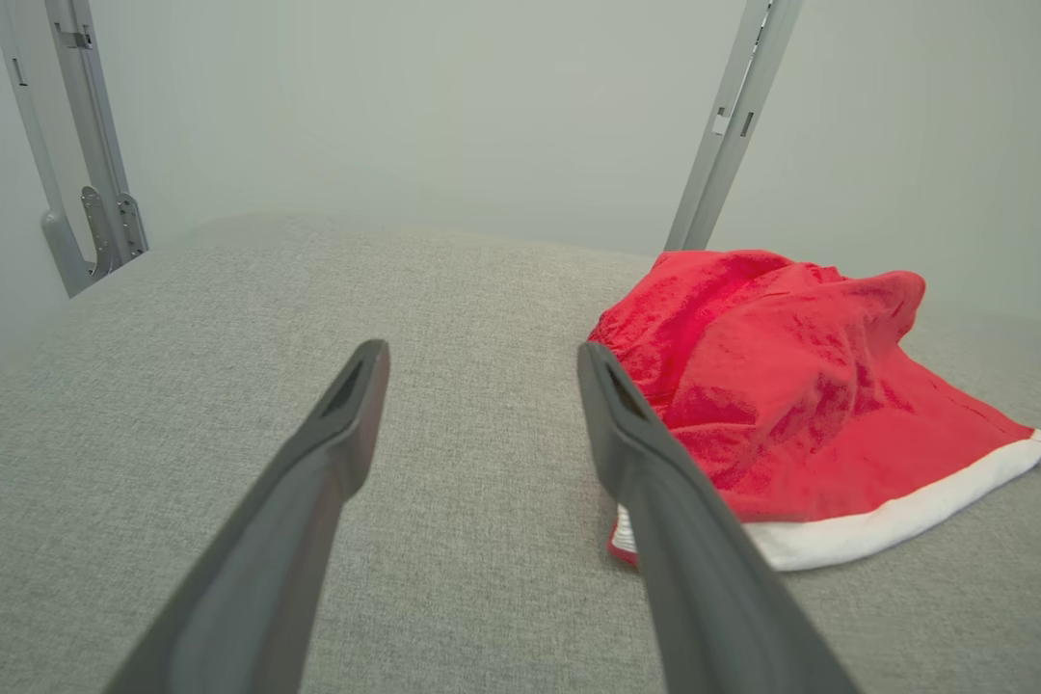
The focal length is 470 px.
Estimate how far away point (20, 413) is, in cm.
24.0
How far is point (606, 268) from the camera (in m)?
0.455
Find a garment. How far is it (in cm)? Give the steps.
Position in the image: (845, 449)
Edge pixels: (713, 252), (932, 524)
Size in pixels = √((932 - 713)² + (524 - 252)²) = 349 px
Real size ≈ 19.5 cm
Distance from the camera = focal length · real size / size in pixels = 470 · 19.5 / 349 = 26.3 cm
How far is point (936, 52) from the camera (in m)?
0.621
